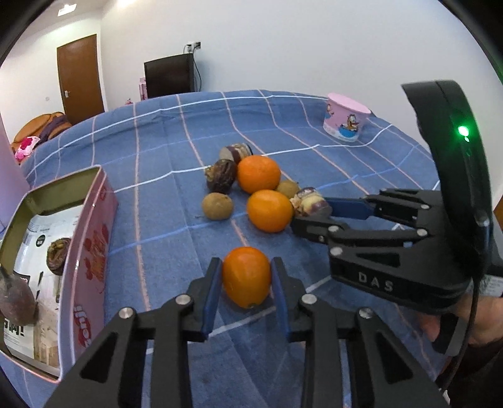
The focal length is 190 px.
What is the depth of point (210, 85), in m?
1.290
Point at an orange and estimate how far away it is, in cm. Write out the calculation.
Position in the image: (247, 268)
Endpoints: (246, 246), (246, 308)
Apparent span = 308 - 246 = 62 px
Real span: about 3.9 cm
Distance from the camera = focal length * real span / apparent span = 190 * 3.9 / 62 = 12.0 cm
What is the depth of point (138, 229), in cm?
16.0
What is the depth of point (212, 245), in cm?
15.5
